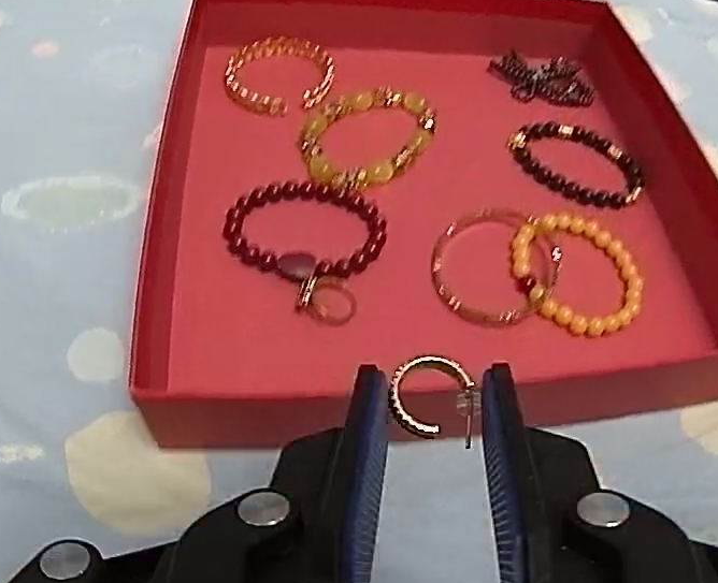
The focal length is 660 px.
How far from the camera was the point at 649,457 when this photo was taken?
23.9cm

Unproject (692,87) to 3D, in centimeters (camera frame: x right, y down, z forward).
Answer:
(22.3, -13.4, 38.7)

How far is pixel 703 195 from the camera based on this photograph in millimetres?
274

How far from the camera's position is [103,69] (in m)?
0.342

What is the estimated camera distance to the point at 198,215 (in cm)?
28.8

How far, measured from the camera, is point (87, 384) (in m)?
0.238

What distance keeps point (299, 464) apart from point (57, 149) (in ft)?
0.880

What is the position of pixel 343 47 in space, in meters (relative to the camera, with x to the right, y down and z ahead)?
(-0.011, -0.140, 0.365)

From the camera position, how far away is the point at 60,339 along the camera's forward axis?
0.248 meters

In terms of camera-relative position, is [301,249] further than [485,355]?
Yes

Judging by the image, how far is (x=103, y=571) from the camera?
0.250 feet

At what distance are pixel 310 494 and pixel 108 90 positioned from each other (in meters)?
0.306

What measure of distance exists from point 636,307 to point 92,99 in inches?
11.57

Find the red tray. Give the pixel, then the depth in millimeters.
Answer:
(259, 416), 204 millimeters

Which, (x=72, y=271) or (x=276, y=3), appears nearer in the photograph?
(x=72, y=271)

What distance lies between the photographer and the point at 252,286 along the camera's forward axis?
0.270 m

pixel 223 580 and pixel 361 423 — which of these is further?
pixel 361 423

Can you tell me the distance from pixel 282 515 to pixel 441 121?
288 mm

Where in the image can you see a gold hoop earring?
(404,413)
